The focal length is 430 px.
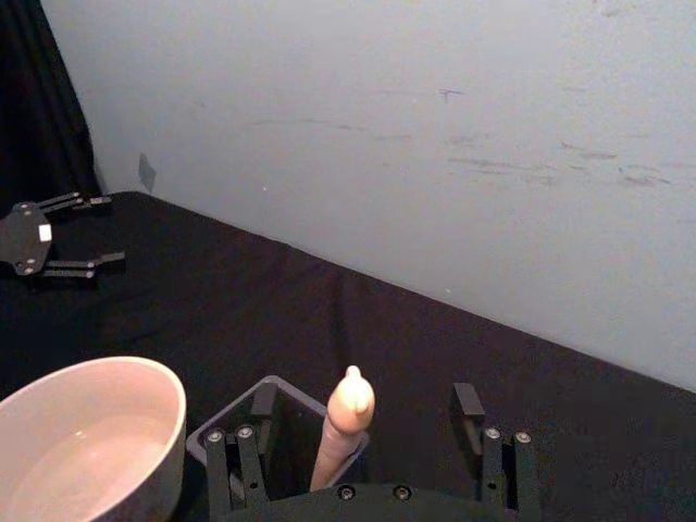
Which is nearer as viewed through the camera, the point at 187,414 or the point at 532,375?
the point at 187,414

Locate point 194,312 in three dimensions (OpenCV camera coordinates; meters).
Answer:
(-0.167, 0.057, 0.473)

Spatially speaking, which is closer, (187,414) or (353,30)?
(187,414)

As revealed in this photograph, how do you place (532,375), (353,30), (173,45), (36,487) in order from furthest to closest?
(173,45) → (353,30) → (532,375) → (36,487)

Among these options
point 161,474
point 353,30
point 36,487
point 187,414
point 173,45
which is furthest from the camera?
point 173,45

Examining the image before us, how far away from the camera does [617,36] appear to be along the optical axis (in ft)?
0.949

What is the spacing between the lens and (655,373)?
368mm

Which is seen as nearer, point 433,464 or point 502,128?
point 433,464

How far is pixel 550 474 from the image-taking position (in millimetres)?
291

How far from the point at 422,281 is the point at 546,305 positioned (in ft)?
0.441

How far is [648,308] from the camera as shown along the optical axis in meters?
0.350

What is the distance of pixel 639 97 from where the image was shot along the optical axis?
0.970ft

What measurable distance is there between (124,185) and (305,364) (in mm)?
689

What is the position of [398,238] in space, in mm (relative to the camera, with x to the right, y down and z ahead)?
(60, -26, 486)

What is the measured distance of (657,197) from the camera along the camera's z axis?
1.030 feet

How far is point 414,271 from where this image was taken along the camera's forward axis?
49.0 cm

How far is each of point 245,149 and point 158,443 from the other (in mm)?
402

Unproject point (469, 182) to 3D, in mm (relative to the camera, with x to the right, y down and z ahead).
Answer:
(116, -75, 403)

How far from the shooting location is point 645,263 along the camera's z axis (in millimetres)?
337

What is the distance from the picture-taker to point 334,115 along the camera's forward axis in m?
0.468

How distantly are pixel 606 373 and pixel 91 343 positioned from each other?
0.489 meters

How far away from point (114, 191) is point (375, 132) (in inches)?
28.04

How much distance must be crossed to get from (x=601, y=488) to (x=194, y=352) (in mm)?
348
